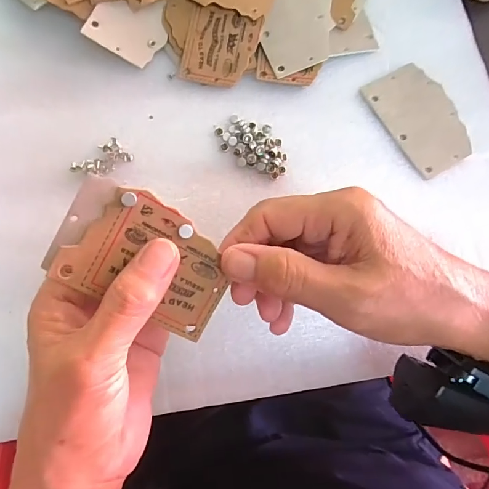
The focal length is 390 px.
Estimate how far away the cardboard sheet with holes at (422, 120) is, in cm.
29.5
